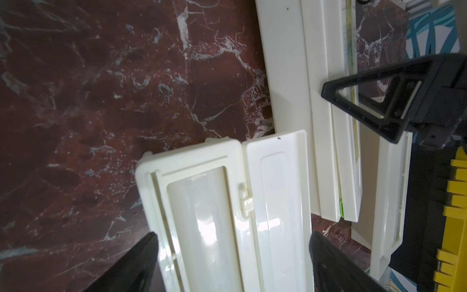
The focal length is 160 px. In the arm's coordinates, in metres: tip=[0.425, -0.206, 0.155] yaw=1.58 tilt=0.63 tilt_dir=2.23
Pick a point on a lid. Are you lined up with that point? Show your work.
Lid: pixel (198, 202)
Spot straight below the gripper: (196, 195)
Error right in the image ≈ 0.002 m
Error up in the image ≈ -0.007 m
Image right, in the arm's axes = (cos(yaw), sin(yaw)) = (cos(1.58), sin(1.58)) = (-0.009, 1.000)
Image up, in the arm's axes = (-sin(yaw), cos(yaw)) = (-1.000, -0.009)
Move = error right × image right + error up × image up = 0.002 × (-0.009, 1.000) + (-0.007) × (-1.000, -0.009) = (0.007, 0.002) m
New position = tip + move = (0.425, -0.206) + (0.007, 0.002) = (0.432, -0.204) m
Distance to move = √(0.007² + 0.002²) = 0.007 m
Lined up (within 0.02 m)? 0.007 < 0.02, so yes
